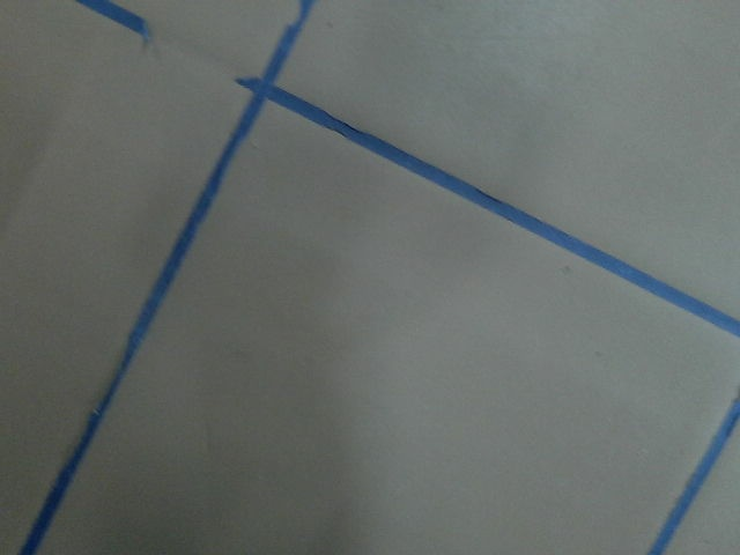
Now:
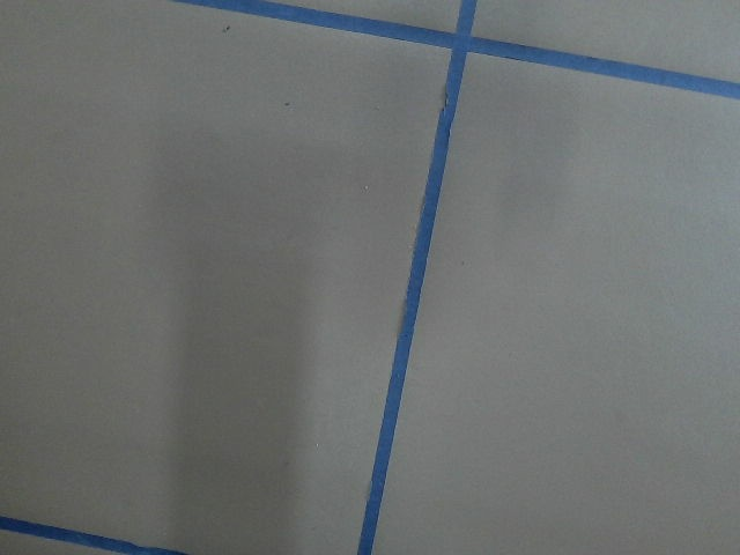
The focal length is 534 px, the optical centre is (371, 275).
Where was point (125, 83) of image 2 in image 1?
[450, 290]
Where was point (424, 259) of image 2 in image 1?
[674, 529]
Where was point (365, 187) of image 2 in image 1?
[643, 450]
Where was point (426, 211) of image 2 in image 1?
[690, 486]
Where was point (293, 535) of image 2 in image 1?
out of view
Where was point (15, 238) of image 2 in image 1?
[292, 403]
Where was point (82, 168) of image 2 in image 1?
[382, 356]
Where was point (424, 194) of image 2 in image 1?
[693, 471]
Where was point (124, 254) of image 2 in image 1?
[395, 448]
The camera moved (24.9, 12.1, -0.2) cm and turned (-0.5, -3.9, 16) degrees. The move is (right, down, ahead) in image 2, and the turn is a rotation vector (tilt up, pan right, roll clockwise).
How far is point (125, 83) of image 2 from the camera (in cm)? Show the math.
Same point in image 1: (450, 290)
Lens distortion: small
Corrected for the turn = (450, 290) rotated by (0.5, 3.9, -16) degrees = (488, 258)
Shift in x = 488 - 125 = 363 px
Pixels from centre = 488 - 371 = 117 px
Depth = (focal length * move right - pixels from centre * move ahead) / shift = (534 * 24.9 - 117 * (-0.2)) / 363 = (13296.6 - (-23.4)) / 363 = 13320 / 363 = 36.7 cm
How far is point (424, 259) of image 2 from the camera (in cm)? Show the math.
Same point in image 1: (674, 529)
Lens distortion: small
Corrected for the turn = (674, 529) rotated by (0.5, 3.9, -16) degrees = (784, 433)
Shift in x = 784 - 424 = 360 px
Pixels from centre = 784 - 371 = 413 px
Depth = (focal length * move right - pixels from centre * move ahead) / shift = (534 * 24.9 - 413 * (-0.2)) / 360 = (13296.6 - (-82.6)) / 360 = 13379.2 / 360 = 37.2 cm
